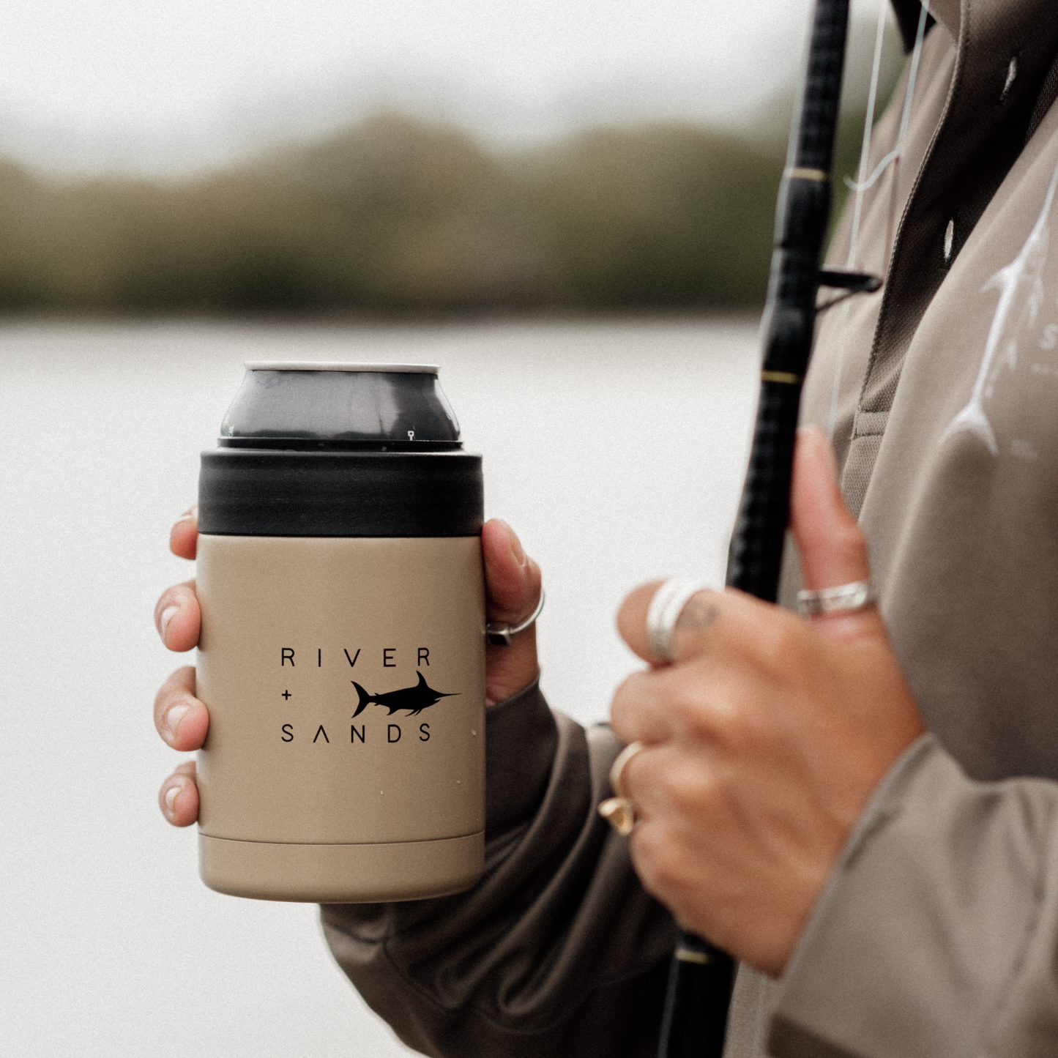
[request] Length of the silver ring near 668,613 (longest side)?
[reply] about 19 millimetres
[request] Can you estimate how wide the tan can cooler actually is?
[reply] about 76 millimetres
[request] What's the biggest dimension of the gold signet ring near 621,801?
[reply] about 22 millimetres
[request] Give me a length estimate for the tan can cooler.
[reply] about 145 millimetres
